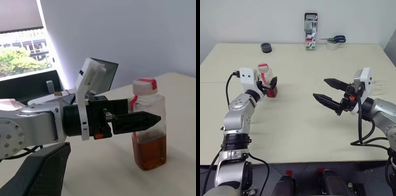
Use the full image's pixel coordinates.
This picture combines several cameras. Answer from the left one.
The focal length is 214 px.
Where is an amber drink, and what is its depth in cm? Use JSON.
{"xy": [149, 151], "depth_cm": 35.9}
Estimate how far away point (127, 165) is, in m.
0.390
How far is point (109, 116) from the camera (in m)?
0.304
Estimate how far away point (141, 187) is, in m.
0.340
